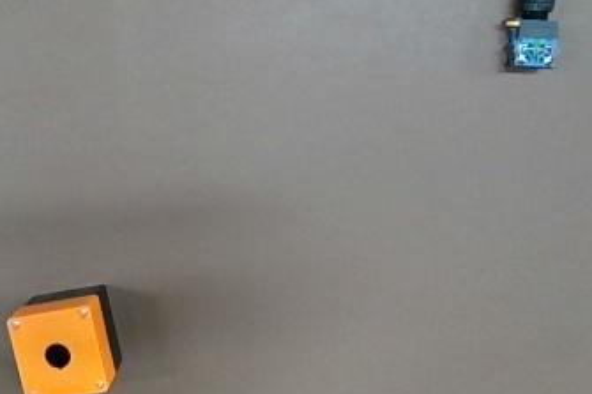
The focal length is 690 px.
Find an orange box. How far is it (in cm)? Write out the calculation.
Location: (64, 334)
Endpoints: (14, 355), (115, 335)
Size in the image = √((115 − 14)² + (355 − 335)²) = 103 px
True size ≈ 8.5 cm
Depth = focal length × true size ÷ size in the image = 690 × 8.5 ÷ 103 = 56.9 cm
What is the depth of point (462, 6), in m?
0.584
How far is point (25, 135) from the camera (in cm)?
60.7
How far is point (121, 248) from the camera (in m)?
0.621
